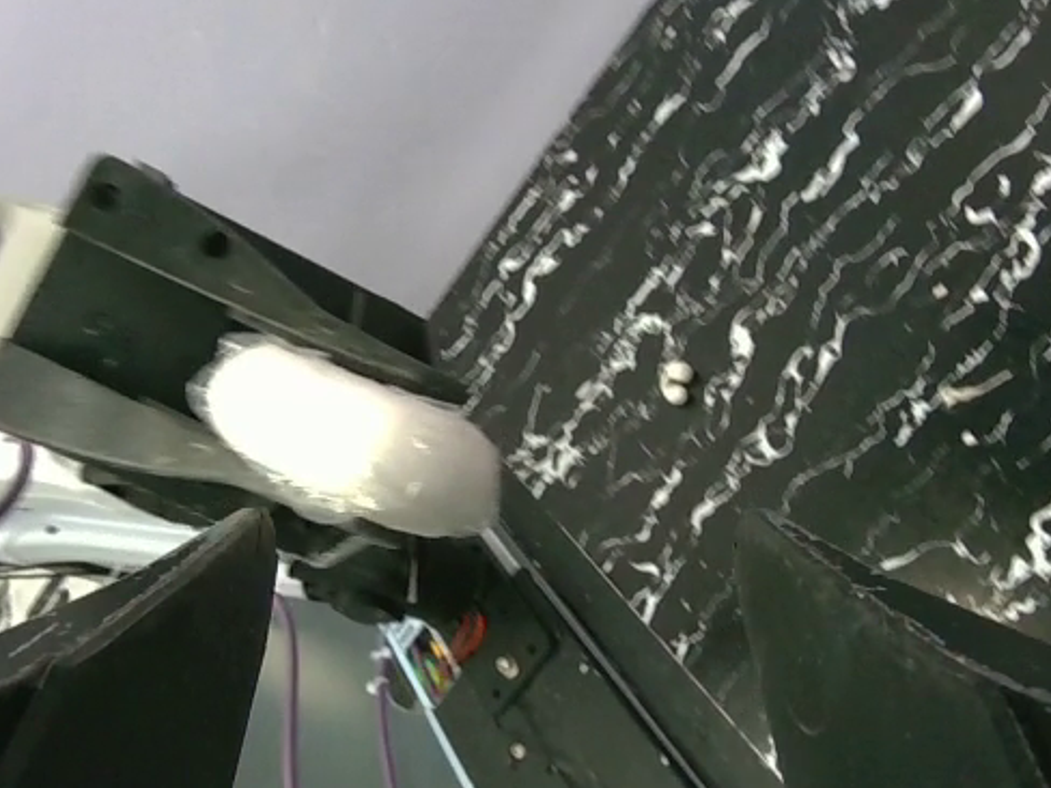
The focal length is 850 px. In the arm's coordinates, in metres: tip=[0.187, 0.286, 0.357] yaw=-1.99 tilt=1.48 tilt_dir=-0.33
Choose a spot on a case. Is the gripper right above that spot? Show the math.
Case: at (339, 438)
Going straight down, the gripper lands at: (1036, 773)
Error right in the image ≈ -0.022 m
Error up in the image ≈ 0.017 m
Image right, in the arm's axes = (cos(yaw), sin(yaw)) = (cos(-1.99), sin(-1.99)) = (-0.407, -0.913)
Image up, in the arm's axes = (-sin(yaw), cos(yaw)) = (0.913, -0.407)
Move = error right × image right + error up × image up = -0.022 × (-0.407, -0.913) + 0.017 × (0.913, -0.407) = (0.024, 0.013) m
Target = tip + move = (0.187, 0.286) + (0.024, 0.013) = (0.211, 0.299) m
Length of the move = √(0.024² + 0.013²) = 0.027 m
Lined up (within 0.02 m)? 0.027 ≥ 0.02, so no
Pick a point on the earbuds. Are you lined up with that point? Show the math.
Earbuds: at (673, 380)
Going straight down, the gripper lands at: (1036, 773)
Error right in the image ≈ -0.138 m
Error up in the image ≈ 0.264 m
Image right, in the arm's axes = (cos(yaw), sin(yaw)) = (cos(-1.99), sin(-1.99)) = (-0.407, -0.913)
Image up, in the arm's axes = (-sin(yaw), cos(yaw)) = (0.913, -0.407)
Move = error right × image right + error up × image up = -0.138 × (-0.407, -0.913) + 0.264 × (0.913, -0.407) = (0.297, 0.019) m
Target = tip + move = (0.187, 0.286) + (0.297, 0.019) = (0.484, 0.305) m
Length of the move = √(0.297² + 0.019²) = 0.298 m
Lined up (within 0.02 m)? 0.298 ≥ 0.02, so no
